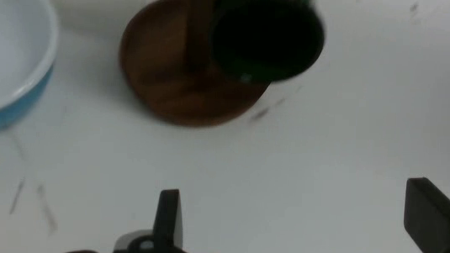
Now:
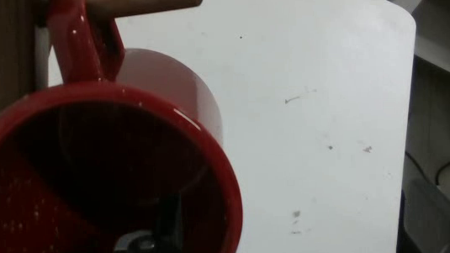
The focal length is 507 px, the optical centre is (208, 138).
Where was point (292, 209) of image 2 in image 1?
[408, 7]
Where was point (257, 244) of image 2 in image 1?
[381, 37]
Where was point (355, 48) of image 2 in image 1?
out of view
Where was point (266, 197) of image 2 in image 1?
[382, 0]
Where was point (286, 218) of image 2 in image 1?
[403, 14]
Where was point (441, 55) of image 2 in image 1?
out of view
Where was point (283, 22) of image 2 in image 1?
out of view
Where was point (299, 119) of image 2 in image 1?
out of view
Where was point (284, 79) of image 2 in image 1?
out of view
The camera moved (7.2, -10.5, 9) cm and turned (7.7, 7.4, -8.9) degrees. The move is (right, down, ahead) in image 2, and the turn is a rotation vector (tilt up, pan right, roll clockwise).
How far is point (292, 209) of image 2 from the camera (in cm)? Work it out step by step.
Same point in image 1: (408, 7)
Lens distortion: small
Without the rotation = (408, 7) rotated by (-7.7, -7.4, 8.9) degrees = (344, 107)
Disparity in y = 107 - 209 = -102 px
Pixels from centre = 107 - 138 = -31 px
Depth = (focal length × move down - pixels from centre × move ahead) / disparity = (507 × (-10.5) - (-31) × 9) / (-102) = (-5323.5 - (-279)) / (-102) = -5044.5 / (-102) = 49.5 cm
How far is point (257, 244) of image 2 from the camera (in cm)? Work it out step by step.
Same point in image 1: (381, 37)
Lens distortion: small
Without the rotation = (381, 37) rotated by (-7.7, -7.4, 8.9) degrees = (316, 130)
Disparity in y = 130 - 244 = -114 px
Pixels from centre = 130 - 138 = -8 px
Depth = (focal length × move down - pixels from centre × move ahead) / disparity = (507 × (-10.5) - (-8) × 9) / (-114) = (-5323.5 - (-72)) / (-114) = -5251.5 / (-114) = 46.1 cm
